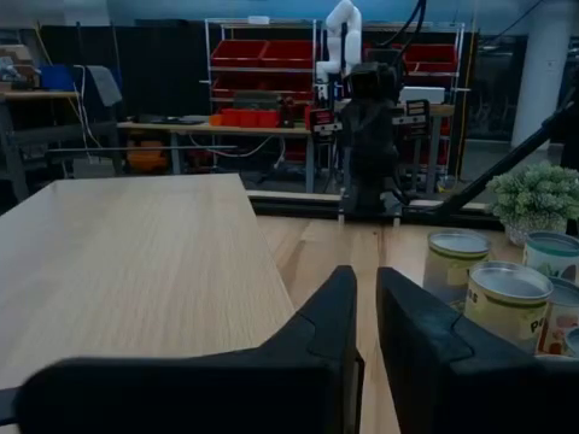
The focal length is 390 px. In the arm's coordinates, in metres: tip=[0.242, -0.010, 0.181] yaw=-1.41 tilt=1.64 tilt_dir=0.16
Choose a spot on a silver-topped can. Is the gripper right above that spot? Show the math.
Silver-topped can: pixel (509, 289)
Where the gripper would land: (359, 423)
Offset right in the picture ≈ 0.140 m
Offset up in the picture ≈ 0.196 m
Picture right, in the arm's axes = (cos(yaw), sin(yaw)) = (cos(-1.41), sin(-1.41)) = (0.160, -0.987)
Picture up, in the arm's axes = (-sin(yaw), cos(yaw)) = (0.987, 0.160)
Move = offset right × picture right + offset up × picture up = 0.140 × (0.160, -0.987) + 0.196 × (0.987, 0.160) = (0.216, -0.107) m
New position = tip + move = (0.242, -0.010) + (0.216, -0.107) = (0.458, -0.117) m
Length of the move = √(0.216² + (-0.107)²) = 0.241 m
Lined up (within 0.02 m)? 0.241 ≥ 0.02, so no
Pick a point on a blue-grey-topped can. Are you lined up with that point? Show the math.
Blue-grey-topped can: pixel (555, 248)
Where the gripper would land: (359, 423)
Offset right in the picture ≈ 0.253 m
Offset up in the picture ≈ 0.329 m
Picture right, in the arm's axes = (cos(yaw), sin(yaw)) = (cos(-1.41), sin(-1.41)) = (0.160, -0.987)
Picture up, in the arm's axes = (-sin(yaw), cos(yaw)) = (0.987, 0.160)
Move = offset right × picture right + offset up × picture up = 0.253 × (0.160, -0.987) + 0.329 × (0.987, 0.160) = (0.365, -0.197) m
New position = tip + move = (0.242, -0.010) + (0.365, -0.197) = (0.607, -0.207) m
Length of the move = √(0.365² + (-0.197)²) = 0.415 m
Lined up (within 0.02 m)? 0.415 ≥ 0.02, so no
